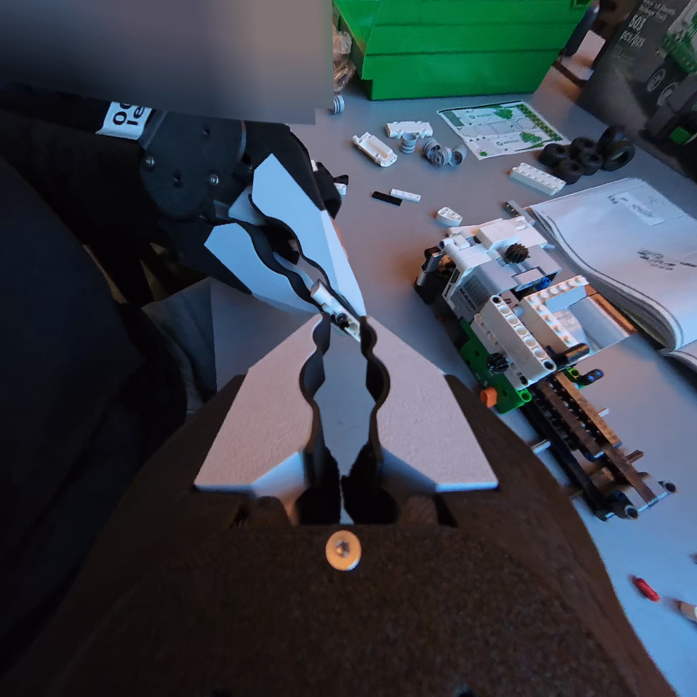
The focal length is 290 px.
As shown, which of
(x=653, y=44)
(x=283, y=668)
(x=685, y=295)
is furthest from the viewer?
(x=653, y=44)

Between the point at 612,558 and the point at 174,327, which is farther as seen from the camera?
the point at 174,327

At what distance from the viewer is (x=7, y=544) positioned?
6.82 inches

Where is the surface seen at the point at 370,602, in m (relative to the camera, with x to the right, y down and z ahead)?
(0.003, 0.038, 0.044)

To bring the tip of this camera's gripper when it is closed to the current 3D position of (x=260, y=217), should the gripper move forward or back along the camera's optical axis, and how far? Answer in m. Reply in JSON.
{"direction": "forward", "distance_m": 0.031}

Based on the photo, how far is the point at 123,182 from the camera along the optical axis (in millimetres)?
265

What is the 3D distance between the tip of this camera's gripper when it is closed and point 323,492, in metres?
0.111

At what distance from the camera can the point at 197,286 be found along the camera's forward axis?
0.430 meters

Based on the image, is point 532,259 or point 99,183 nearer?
point 532,259

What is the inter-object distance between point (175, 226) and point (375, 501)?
20.3cm

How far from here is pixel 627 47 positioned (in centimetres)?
37.4

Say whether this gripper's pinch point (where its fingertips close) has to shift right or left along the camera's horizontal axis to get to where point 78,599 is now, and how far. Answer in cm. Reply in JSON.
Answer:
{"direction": "left", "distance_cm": 4.3}

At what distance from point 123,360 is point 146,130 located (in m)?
0.178

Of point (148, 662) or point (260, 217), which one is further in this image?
point (260, 217)

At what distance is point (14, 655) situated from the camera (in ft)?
0.636

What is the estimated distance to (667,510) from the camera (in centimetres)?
19.1

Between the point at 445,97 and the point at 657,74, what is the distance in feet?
0.820

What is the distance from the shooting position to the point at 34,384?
0.185m

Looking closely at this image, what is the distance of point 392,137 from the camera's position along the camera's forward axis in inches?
14.69

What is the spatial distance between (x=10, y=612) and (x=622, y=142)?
69.2 centimetres

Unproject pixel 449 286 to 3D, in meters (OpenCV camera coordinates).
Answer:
(0.074, -0.046, 0.215)

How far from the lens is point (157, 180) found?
0.166 m

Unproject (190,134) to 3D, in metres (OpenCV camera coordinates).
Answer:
(-0.085, -0.115, 0.157)

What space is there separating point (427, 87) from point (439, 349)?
0.407 meters

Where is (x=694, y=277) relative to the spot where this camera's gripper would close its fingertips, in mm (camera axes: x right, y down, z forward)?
(309, -48, 108)

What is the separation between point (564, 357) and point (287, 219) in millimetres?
167

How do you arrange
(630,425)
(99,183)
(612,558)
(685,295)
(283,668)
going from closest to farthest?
(283,668) → (612,558) → (630,425) → (685,295) → (99,183)
